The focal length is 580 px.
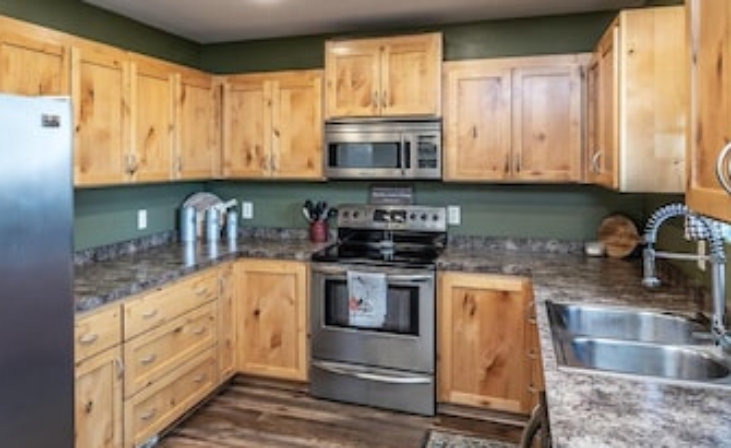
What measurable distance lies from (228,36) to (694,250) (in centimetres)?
318

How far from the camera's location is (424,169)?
3754 millimetres

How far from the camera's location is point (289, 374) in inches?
147

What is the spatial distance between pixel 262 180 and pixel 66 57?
6.20 feet

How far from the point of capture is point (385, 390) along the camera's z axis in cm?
352

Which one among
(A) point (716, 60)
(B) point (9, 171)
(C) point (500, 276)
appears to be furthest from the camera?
(C) point (500, 276)

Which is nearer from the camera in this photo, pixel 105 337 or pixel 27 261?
pixel 27 261

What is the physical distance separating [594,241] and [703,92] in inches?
102

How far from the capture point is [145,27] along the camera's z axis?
12.2 ft

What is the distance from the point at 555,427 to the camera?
1.41 m

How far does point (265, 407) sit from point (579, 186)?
2.40m

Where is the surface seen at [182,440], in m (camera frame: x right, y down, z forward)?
(-0.98, 1.14, 3.04)

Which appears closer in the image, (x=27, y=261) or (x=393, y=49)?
(x=27, y=261)

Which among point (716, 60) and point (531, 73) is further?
point (531, 73)

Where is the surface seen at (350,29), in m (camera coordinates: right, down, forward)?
(-0.13, -1.36, 4.02)

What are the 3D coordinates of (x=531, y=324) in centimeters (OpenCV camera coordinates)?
(78, 48, 293)

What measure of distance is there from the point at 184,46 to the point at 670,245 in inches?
133

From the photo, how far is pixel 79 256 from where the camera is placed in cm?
318

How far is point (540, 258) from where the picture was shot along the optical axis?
12.0 ft

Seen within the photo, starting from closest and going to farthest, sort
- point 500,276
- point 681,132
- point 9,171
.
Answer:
point 9,171
point 681,132
point 500,276

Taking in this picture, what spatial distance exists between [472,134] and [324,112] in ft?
3.21

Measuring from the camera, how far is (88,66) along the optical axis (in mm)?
2807

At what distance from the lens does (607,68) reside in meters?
2.72
